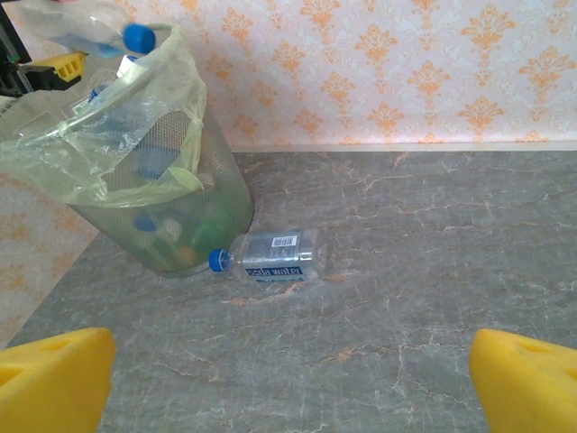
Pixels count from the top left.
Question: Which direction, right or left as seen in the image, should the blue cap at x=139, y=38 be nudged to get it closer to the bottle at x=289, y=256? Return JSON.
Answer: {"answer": "right"}

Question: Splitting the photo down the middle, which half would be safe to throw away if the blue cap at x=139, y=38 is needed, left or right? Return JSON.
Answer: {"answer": "right"}

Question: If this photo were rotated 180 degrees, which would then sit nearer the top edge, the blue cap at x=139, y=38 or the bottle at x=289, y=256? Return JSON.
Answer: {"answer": "the bottle"}

